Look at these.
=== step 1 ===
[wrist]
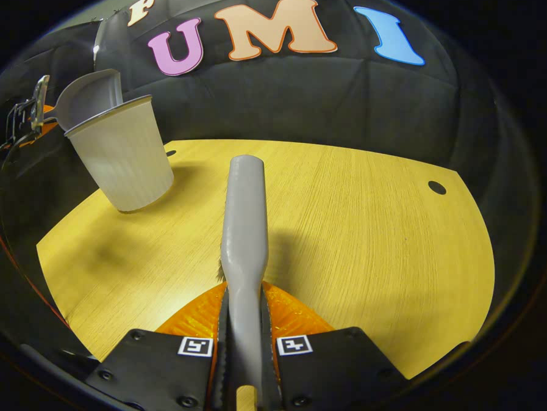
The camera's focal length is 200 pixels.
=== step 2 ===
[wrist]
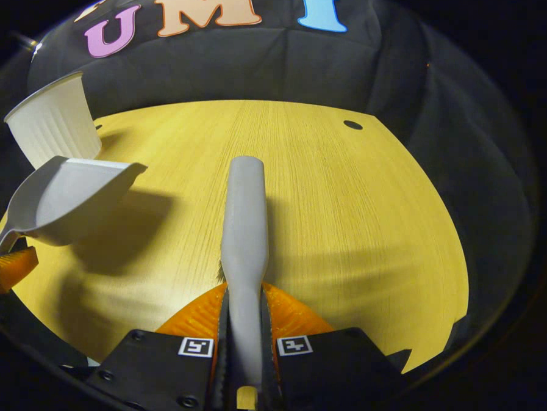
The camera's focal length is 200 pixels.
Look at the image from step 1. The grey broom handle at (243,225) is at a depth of 5.1 inches.
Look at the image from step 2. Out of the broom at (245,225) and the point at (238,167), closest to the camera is the broom at (245,225).
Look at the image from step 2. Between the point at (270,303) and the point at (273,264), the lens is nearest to the point at (270,303).
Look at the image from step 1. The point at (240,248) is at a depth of 4.7 inches.
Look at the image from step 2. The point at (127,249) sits 7.4 inches from the camera.
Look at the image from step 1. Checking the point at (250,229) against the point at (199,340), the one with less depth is the point at (199,340).
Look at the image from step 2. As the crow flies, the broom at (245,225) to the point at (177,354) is 3.7 inches.
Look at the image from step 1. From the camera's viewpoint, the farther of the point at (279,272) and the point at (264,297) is the point at (279,272).
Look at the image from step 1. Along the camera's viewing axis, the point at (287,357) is 2.3 inches out.
